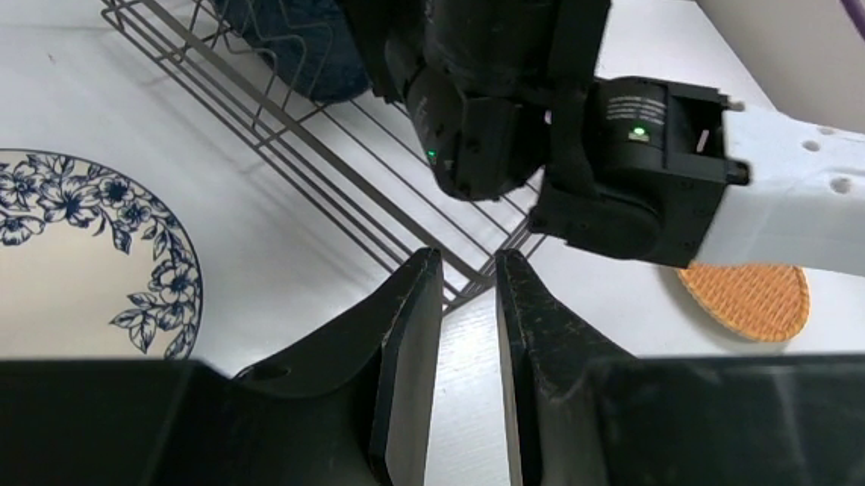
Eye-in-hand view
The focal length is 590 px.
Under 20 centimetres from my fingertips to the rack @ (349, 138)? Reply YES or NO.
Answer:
NO
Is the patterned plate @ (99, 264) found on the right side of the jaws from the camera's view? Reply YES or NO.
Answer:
NO
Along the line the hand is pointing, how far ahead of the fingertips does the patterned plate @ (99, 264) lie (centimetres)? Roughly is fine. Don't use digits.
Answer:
twelve centimetres
